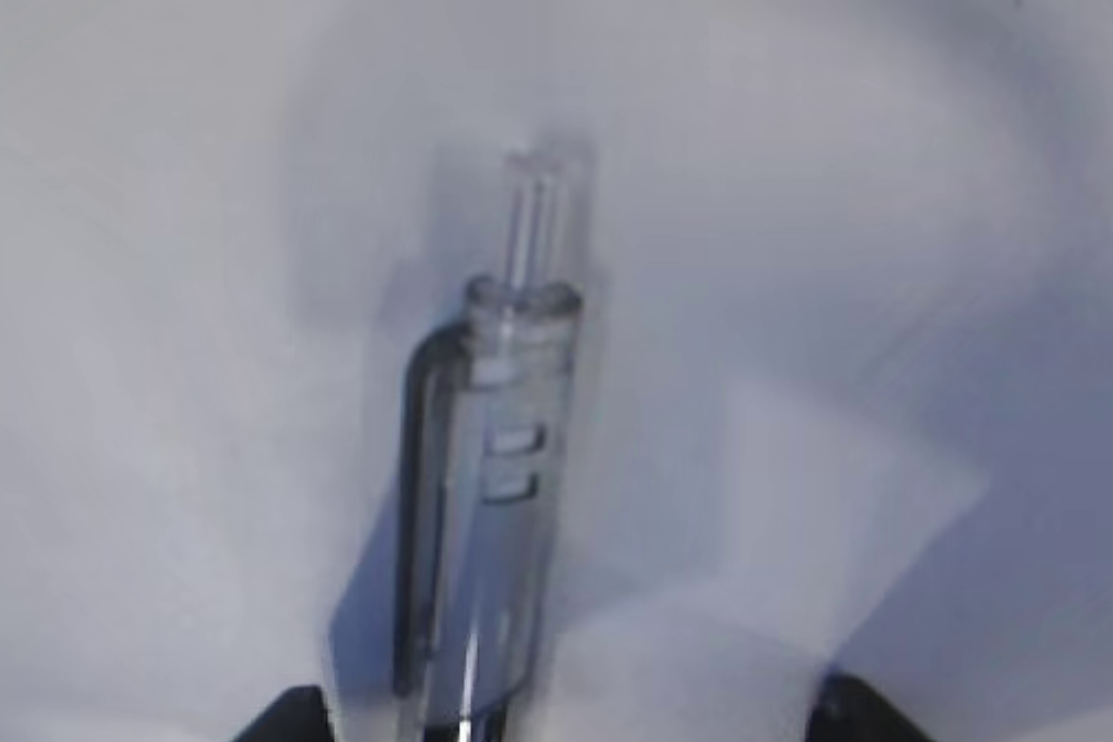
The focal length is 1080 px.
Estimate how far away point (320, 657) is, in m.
0.123
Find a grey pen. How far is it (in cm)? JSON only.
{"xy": [491, 375], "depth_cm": 9.8}
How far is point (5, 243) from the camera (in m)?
0.106
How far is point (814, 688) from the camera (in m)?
0.118
